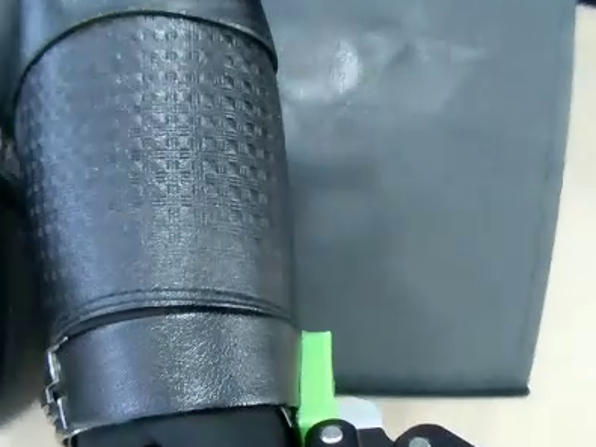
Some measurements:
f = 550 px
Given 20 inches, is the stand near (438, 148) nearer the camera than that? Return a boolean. true
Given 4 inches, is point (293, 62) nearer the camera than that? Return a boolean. false
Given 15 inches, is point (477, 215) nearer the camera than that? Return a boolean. true
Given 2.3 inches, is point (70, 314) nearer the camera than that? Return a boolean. false
